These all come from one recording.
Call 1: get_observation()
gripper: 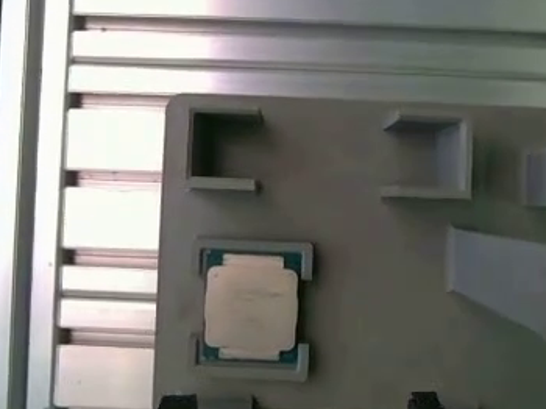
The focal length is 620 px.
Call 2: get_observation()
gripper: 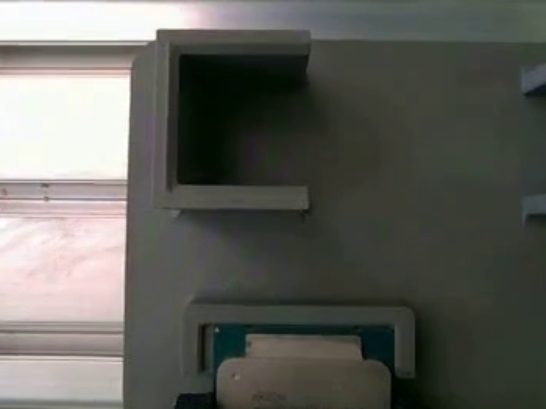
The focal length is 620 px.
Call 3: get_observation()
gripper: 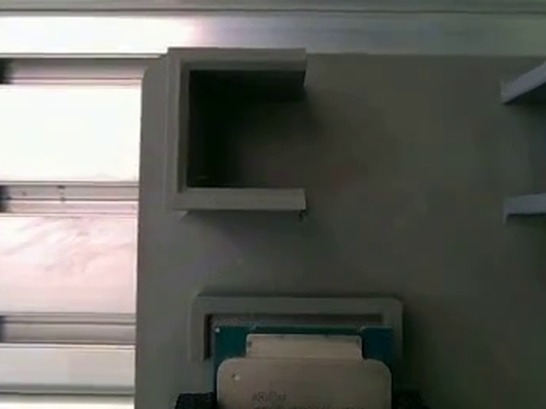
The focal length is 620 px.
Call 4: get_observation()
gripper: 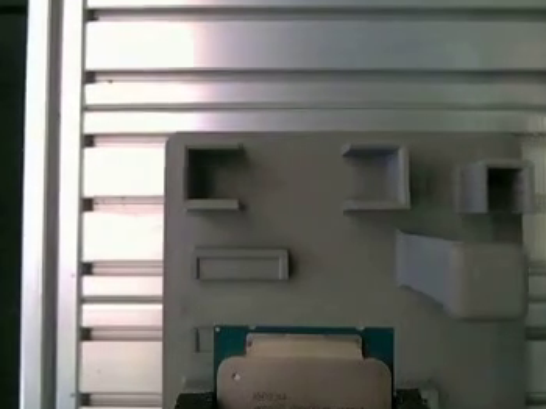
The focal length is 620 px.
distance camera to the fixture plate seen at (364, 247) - 15 inches
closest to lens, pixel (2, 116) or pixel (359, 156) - pixel (359, 156)
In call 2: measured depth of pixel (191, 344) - 6 inches
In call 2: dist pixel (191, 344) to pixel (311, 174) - 2 inches
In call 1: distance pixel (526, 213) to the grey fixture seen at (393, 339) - 4 inches
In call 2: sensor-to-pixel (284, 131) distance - 7 inches
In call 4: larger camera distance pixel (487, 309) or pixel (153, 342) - pixel (153, 342)
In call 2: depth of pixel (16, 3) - 7 inches
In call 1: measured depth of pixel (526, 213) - 12 inches
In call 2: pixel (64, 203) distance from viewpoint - 7 inches
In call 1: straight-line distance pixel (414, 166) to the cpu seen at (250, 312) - 4 inches
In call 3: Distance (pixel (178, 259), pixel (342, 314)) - 2 inches
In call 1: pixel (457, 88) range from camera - 12 inches
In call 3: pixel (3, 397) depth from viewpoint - 7 inches
